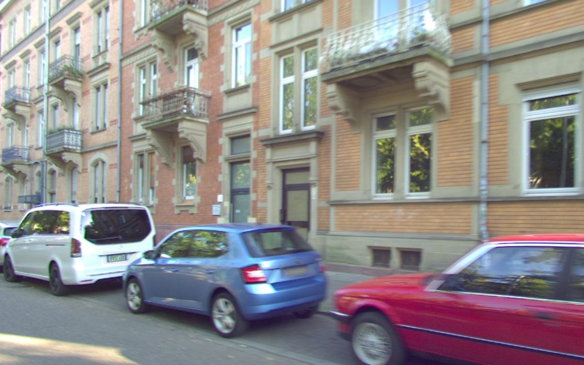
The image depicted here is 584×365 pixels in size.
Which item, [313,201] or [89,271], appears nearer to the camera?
[89,271]

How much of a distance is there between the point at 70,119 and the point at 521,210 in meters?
23.9

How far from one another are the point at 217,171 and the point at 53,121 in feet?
55.0

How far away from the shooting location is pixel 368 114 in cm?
1136

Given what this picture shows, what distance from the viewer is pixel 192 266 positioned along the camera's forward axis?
650 cm

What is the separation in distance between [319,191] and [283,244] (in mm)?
6190

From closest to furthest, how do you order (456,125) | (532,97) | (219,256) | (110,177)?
1. (219,256)
2. (532,97)
3. (456,125)
4. (110,177)

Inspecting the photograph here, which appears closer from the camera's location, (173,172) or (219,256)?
(219,256)

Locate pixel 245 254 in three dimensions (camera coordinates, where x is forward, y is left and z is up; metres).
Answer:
(5.90, 0.59, -0.89)

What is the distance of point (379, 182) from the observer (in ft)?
37.9

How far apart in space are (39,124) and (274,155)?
71.9 ft

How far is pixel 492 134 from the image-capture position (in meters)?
9.07

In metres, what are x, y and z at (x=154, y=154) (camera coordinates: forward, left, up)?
(19.19, 5.58, 1.10)

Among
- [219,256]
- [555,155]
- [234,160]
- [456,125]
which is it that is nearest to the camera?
[219,256]

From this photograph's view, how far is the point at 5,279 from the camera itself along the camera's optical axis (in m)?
12.0

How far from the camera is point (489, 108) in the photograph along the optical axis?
9180 mm

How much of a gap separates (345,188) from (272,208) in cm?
290

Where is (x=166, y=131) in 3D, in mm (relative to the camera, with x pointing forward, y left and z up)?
(17532, 4636, 1830)

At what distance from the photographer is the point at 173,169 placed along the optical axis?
17719mm

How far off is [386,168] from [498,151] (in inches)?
162

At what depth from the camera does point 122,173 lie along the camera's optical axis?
20.7 meters

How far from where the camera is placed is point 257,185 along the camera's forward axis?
14149mm

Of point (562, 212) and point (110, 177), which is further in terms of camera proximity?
point (110, 177)
